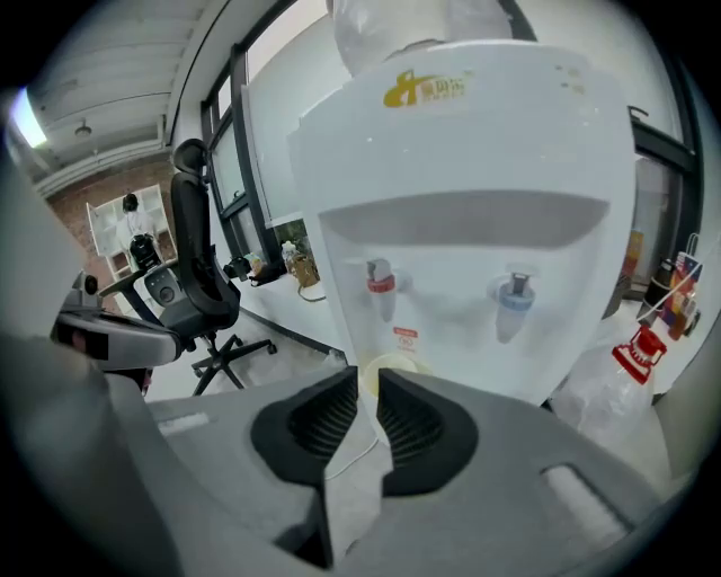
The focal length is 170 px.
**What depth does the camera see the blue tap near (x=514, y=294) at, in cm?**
9.2 cm

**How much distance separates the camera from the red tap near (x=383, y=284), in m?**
0.148 m

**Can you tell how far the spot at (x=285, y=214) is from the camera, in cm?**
113.1 cm

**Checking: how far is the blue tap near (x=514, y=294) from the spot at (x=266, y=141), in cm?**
153.1 cm

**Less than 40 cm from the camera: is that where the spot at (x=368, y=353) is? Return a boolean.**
True

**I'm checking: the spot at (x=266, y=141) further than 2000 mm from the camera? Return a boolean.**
False

